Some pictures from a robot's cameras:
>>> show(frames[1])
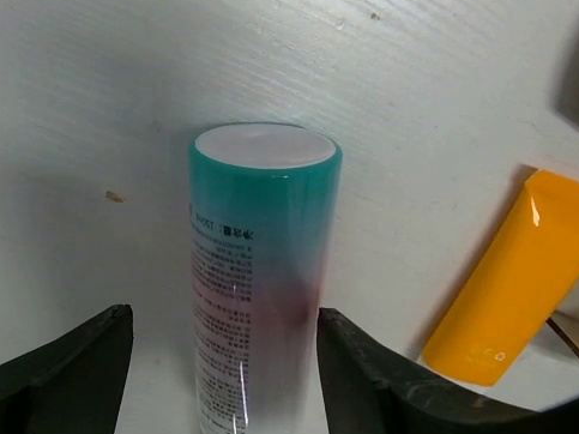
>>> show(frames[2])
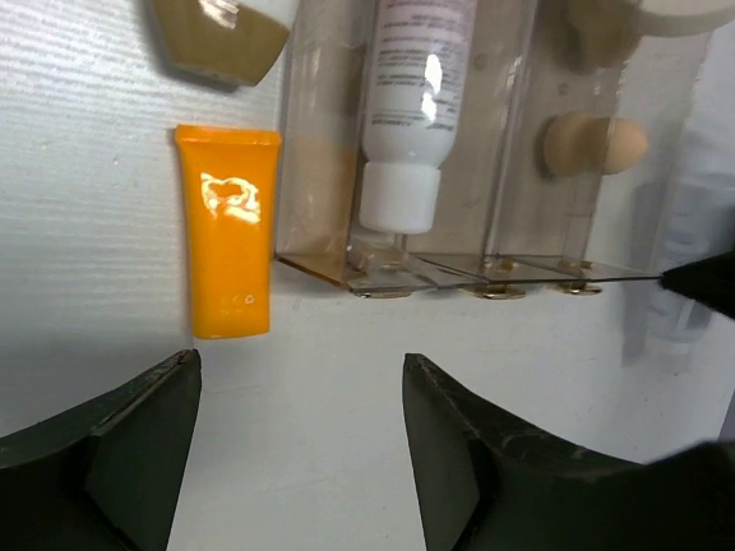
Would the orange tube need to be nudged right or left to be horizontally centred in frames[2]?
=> right
